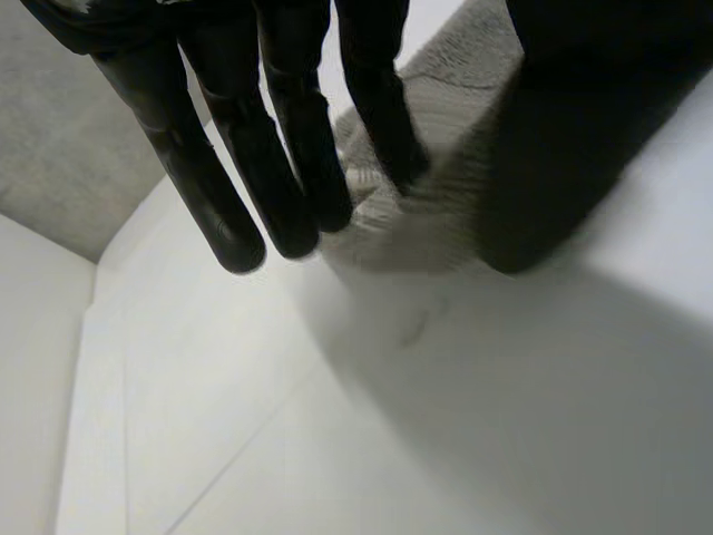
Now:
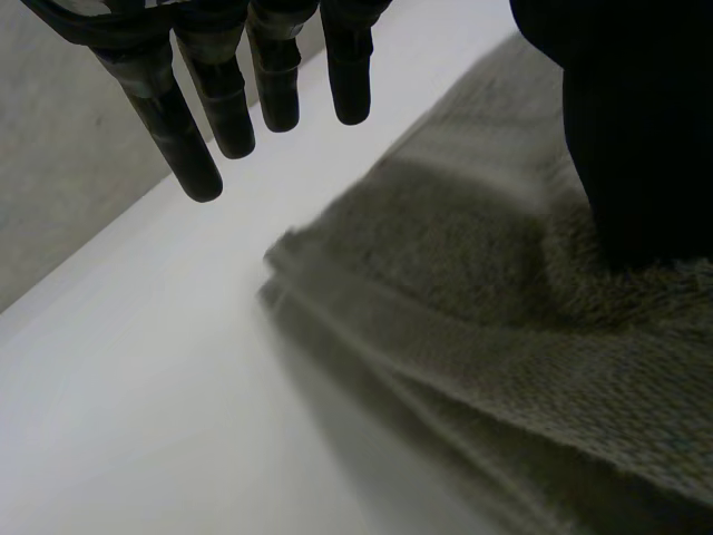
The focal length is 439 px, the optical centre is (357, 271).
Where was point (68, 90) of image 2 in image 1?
out of view
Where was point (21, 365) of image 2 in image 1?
hidden
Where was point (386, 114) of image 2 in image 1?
out of view
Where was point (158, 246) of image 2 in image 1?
hidden
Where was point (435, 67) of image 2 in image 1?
out of view
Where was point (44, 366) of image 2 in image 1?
hidden
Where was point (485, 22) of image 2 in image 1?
out of view
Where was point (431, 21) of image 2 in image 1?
out of view
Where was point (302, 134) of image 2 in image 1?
out of view
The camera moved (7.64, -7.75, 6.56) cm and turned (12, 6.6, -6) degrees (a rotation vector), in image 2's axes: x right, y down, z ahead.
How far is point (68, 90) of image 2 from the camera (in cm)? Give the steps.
Same point in image 1: out of view, so can't triangulate
Estimated depth ≈ 51.8 cm
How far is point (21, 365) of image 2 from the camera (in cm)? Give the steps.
Same point in image 1: hidden, so can't triangulate
Estimated depth ≈ 36.7 cm
